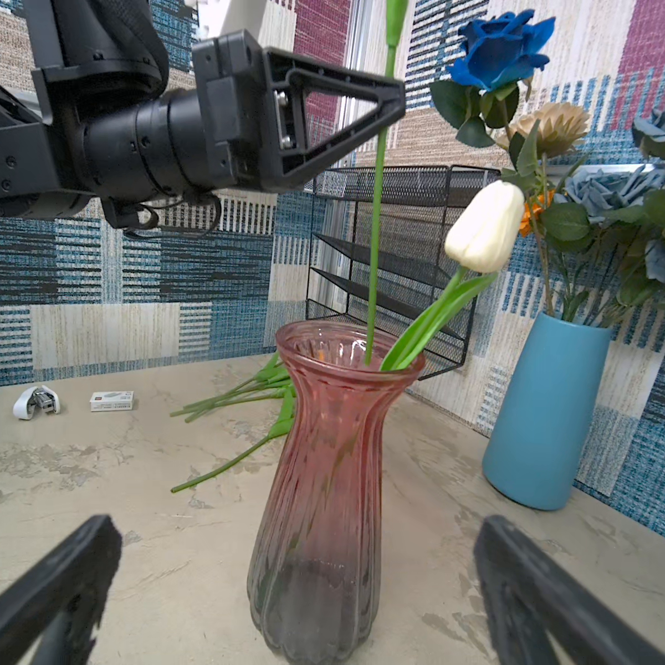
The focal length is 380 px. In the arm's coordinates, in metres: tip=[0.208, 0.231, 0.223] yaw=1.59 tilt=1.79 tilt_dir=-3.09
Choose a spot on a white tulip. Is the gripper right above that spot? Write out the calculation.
White tulip: at (484, 228)
Spot straight below the gripper: below the image
Gap right in the image ~ 0.090 m
Gap up in the image ~ 0.119 m
Image right, in the arm's axes = (cos(yaw), sin(yaw)) = (cos(1.59), sin(1.59)) = (-0.019, 1.000)
Image up, in the arm's axes = (-sin(yaw), cos(yaw)) = (-1.000, -0.019)
Move = gap right * image right + gap up * image up = 0.090 * (-0.019, 1.000) + 0.119 * (-1.000, -0.019) = (-0.121, 0.088) m
Target = tip + move = (0.208, 0.231) + (-0.121, 0.088) = (0.087, 0.319) m
Length of the move = sqrt((-0.121)**2 + 0.088**2) = 0.150 m
Lined up (within 0.02 m)? 0.150 >= 0.02, so no
